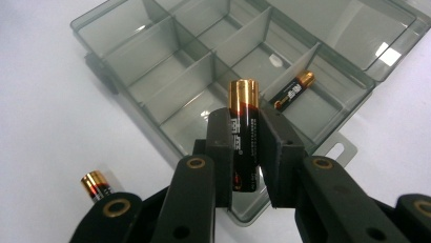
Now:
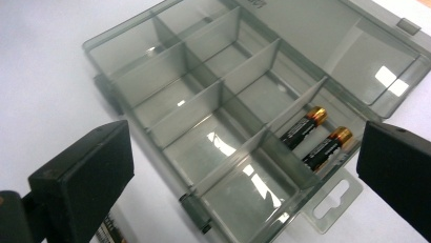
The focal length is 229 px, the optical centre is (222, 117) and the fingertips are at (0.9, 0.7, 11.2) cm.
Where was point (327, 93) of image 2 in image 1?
[321, 60]
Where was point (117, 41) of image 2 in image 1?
[105, 19]
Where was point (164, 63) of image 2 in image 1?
[155, 39]
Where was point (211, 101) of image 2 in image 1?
[205, 75]
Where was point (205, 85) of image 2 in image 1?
[198, 59]
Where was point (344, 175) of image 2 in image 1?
[339, 138]
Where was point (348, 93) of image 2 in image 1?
[342, 58]
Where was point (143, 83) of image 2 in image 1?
[135, 61]
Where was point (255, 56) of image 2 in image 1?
[246, 26]
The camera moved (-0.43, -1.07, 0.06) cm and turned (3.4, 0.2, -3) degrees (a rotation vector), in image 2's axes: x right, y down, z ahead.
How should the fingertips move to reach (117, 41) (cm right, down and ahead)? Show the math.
Match in image 1: (105, 19)
Lens distortion: small
Without the rotation = (105, 19) rotated by (-3.4, -0.2, 3) degrees = (112, 29)
Disparity in y = 29 - 41 = -12 px
Pixels from centre = 29 - 117 = -88 px
Depth = (focal length × move down - pixels from centre × move ahead) / disparity = (229 × (-1.07) - (-88) × 0.06) / (-12) = (-245.03 - (-5.28)) / (-12) = -239.75 / (-12) = 20.0 cm
Right of the camera = (x - centre x) × depth / focal length = (117 - 222) × 20.0 / 229 = -9.2 cm
Down from the camera = (y - centre y) × depth / focal length = (41 - 117) × 20.0 / 229 = -6.6 cm
From the fingertips = (right, down, depth) - fingertips = (-9.2, -6.6, 20.0) - (0.9, 0.7, 11.2) = (-10.1, -7.3, 8.8) cm
Between the fingers? no
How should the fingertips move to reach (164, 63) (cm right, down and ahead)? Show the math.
Match in image 1: (155, 39)
Lens distortion: small
Without the rotation = (155, 39) rotated by (-3.4, -0.2, 3) degrees = (159, 50)
Disparity in y = 50 - 63 = -13 px
Pixels from centre = 50 - 117 = -67 px
Depth = (focal length × move down - pixels from centre × move ahead) / disparity = (229 × (-1.07) - (-67) × 0.06) / (-13) = (-245.03 - (-4.02)) / (-13) = -241.01 / (-13) = 18.5 cm
Right of the camera = (x - centre x) × depth / focal length = (164 - 222) × 18.5 / 229 = -4.7 cm
Down from the camera = (y - centre y) × depth / focal length = (63 - 117) × 18.5 / 229 = -4.4 cm
From the fingertips = (right, down, depth) - fingertips = (-4.7, -4.4, 18.5) - (0.9, 0.7, 11.2) = (-5.6, -5.1, 7.3) cm
Between the fingers? no
